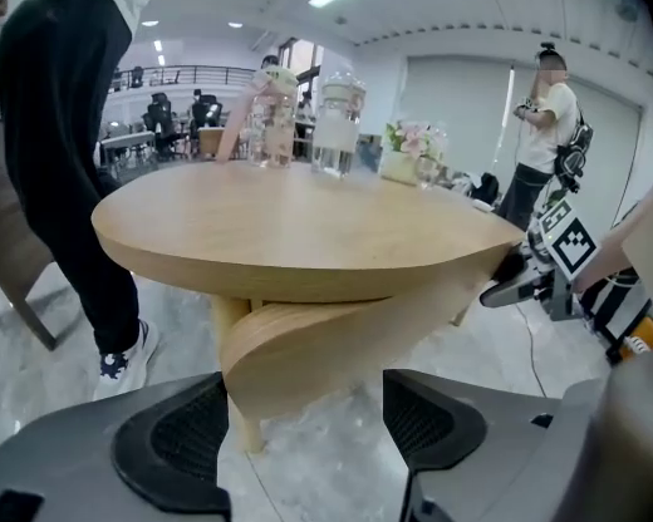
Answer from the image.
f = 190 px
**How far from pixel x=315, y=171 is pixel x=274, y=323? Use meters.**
Approximately 0.33 metres.

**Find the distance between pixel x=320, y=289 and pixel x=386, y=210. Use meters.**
It's about 0.11 metres.

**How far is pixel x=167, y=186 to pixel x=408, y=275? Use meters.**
Around 0.21 metres.

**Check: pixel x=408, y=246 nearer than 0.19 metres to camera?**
yep

